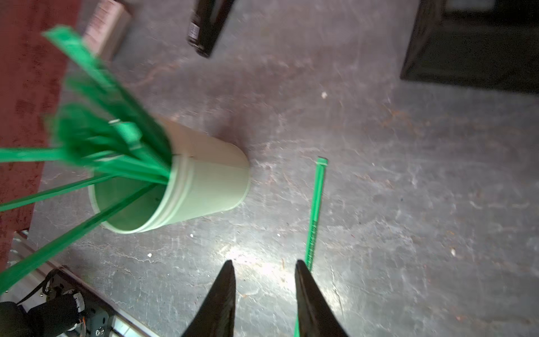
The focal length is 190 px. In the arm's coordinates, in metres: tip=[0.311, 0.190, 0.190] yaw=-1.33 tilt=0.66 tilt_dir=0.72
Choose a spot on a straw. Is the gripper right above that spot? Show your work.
Straw: pixel (316, 210)
Where the gripper would land: (311, 219)
Gap right in the picture ≈ 0.007 m
Gap up in the picture ≈ 0.013 m
Picture right, in the arm's axes = (cos(yaw), sin(yaw)) = (cos(-1.33), sin(-1.33)) = (0.238, -0.971)
Picture up, in the arm's axes = (-sin(yaw), cos(yaw)) = (0.971, 0.238)
Move = gap right × picture right + gap up × picture up = 0.007 × (0.238, -0.971) + 0.013 × (0.971, 0.238) = (0.014, -0.004) m
Target = tip + move = (0.311, 0.190) + (0.014, -0.004) = (0.325, 0.186) m
Distance to move = √(0.014² + (-0.004)²) = 0.015 m
Lined up (within 0.02 m)? 0.015 < 0.02, so yes
